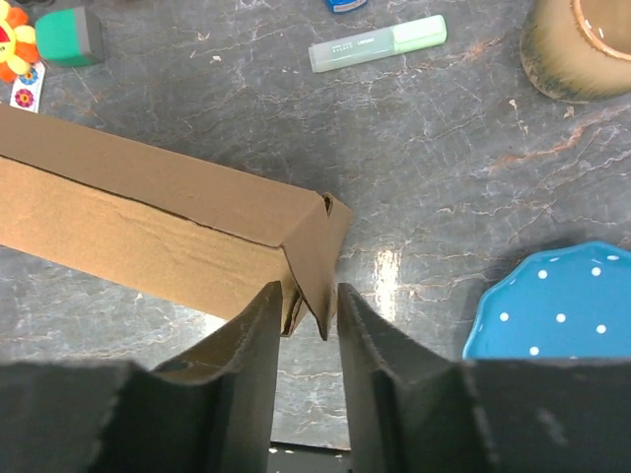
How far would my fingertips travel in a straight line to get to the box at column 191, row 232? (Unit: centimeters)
5.2 centimeters.
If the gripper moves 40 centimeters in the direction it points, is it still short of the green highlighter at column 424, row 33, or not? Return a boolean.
False
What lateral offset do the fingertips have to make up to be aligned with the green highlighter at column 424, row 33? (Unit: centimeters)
Right: 9.6 centimeters.
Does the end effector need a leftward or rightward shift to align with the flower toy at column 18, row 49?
Left.
